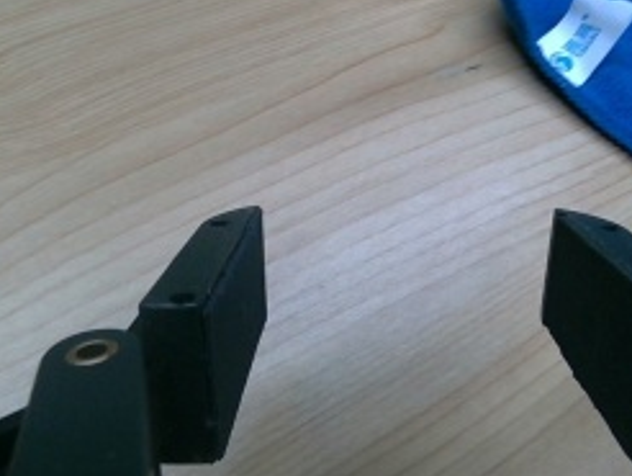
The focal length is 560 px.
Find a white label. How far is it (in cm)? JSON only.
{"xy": [576, 45], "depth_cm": 18.2}
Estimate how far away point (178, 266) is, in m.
0.078
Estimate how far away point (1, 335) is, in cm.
12.6
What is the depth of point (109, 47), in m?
0.177
